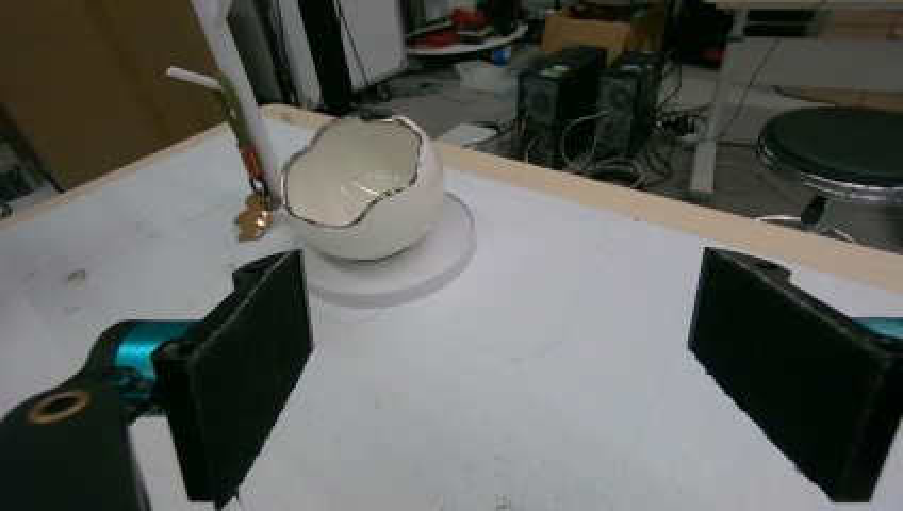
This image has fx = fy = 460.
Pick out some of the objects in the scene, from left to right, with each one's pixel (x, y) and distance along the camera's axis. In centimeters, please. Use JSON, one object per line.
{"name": "cardboard box", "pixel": [88, 86], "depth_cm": 160.8}
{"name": "white ceramic bowl", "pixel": [369, 184], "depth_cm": 42.6}
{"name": "round white plate", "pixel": [437, 258], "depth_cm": 39.2}
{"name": "black computer tower", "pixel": [559, 90], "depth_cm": 157.6}
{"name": "cardboard box", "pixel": [561, 28], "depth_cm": 242.5}
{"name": "black computer tower", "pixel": [629, 88], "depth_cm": 157.1}
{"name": "black round stool", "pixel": [833, 152], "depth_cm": 84.3}

